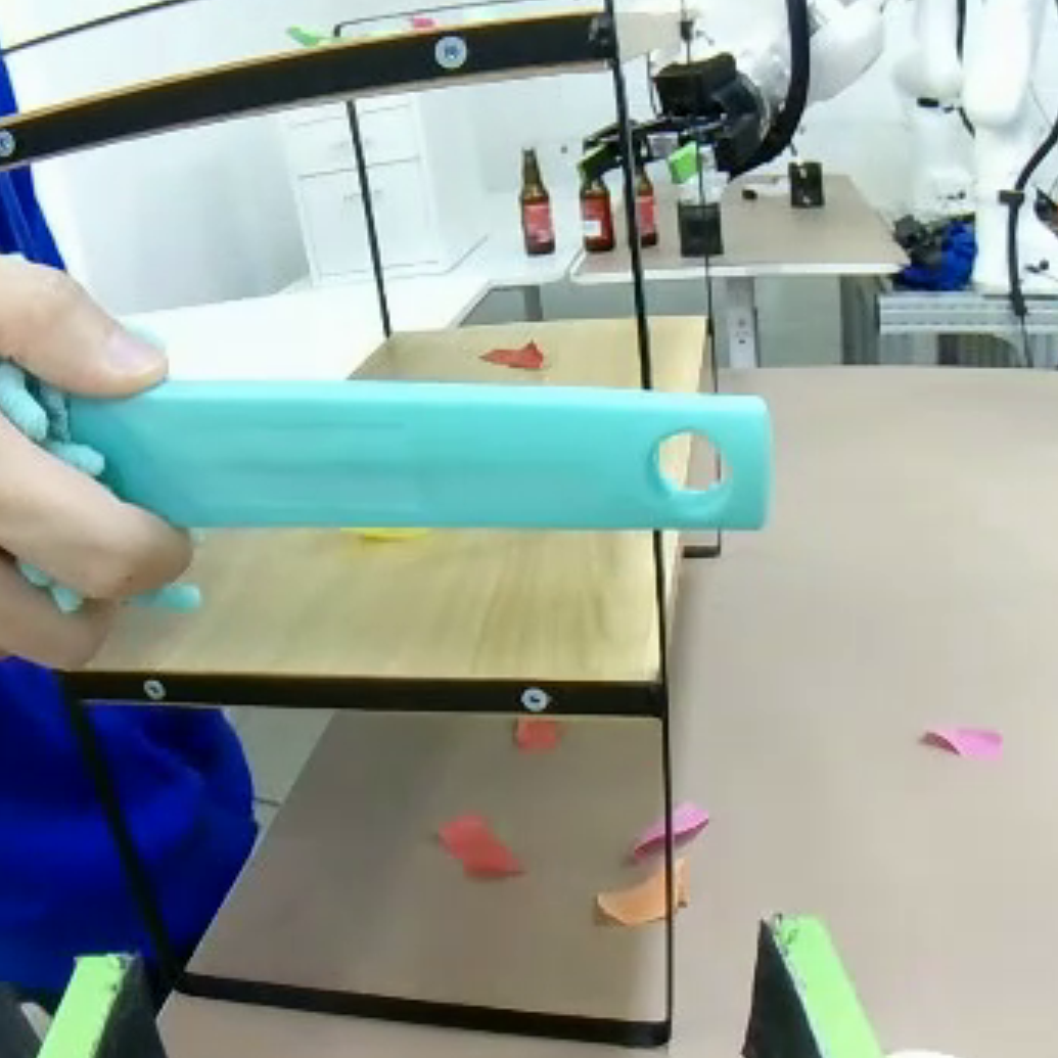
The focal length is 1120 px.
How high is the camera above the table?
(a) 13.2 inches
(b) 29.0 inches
a
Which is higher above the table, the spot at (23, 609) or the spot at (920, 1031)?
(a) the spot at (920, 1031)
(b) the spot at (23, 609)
b
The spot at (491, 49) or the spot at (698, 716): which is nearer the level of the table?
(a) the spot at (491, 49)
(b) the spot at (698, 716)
b
